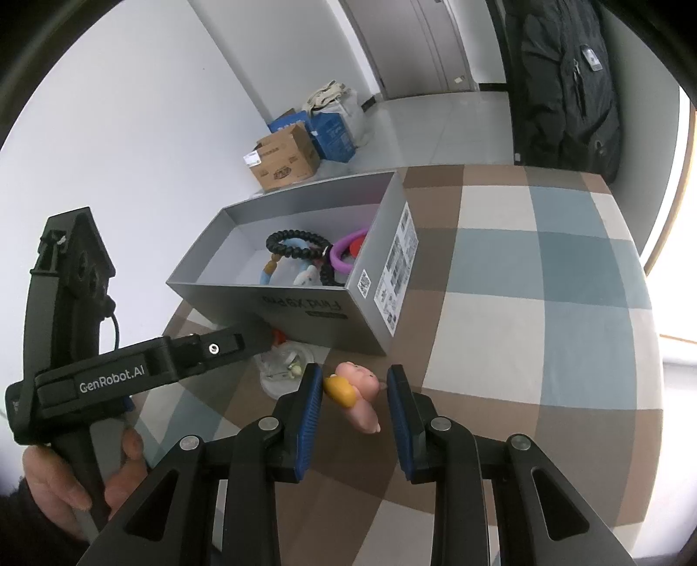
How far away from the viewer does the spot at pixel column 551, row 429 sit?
Approx. 3.6 inches.
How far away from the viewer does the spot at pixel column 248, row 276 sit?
Approx. 9.8 inches.
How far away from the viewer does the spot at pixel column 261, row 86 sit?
Approx. 39.4 inches.
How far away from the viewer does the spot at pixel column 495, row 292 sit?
Approx. 5.8 inches.
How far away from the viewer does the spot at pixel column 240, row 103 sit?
Approx. 36.0 inches.
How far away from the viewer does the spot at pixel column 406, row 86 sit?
Approx. 68.8 inches.
